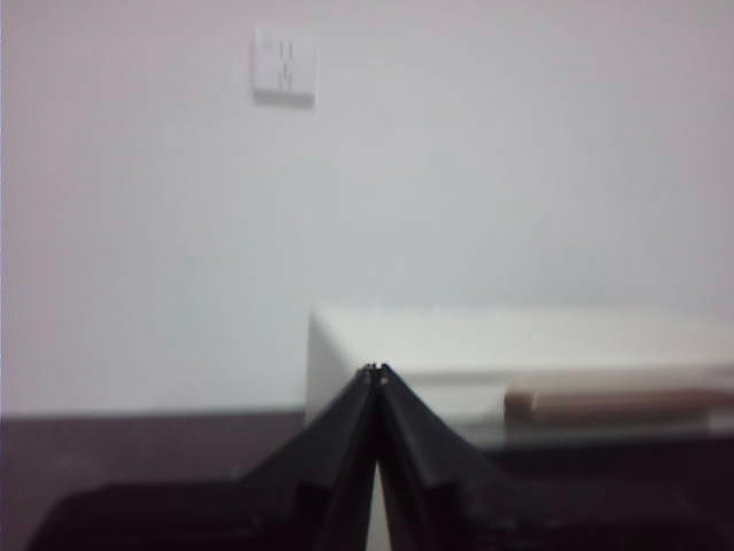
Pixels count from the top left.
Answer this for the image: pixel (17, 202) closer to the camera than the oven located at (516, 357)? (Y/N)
N
